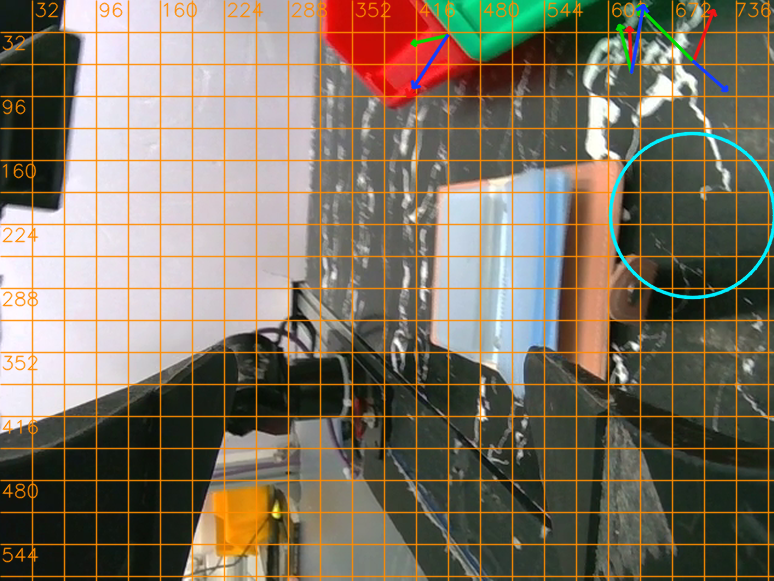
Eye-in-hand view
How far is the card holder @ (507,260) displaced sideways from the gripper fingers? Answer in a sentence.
The TCP must translate sideways to align with the card holder @ (507,260), by 59 millimetres to the right.
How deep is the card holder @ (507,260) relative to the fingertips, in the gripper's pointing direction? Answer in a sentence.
The remaining forward travel before the fingers are even with the card holder @ (507,260) is 93 millimetres.
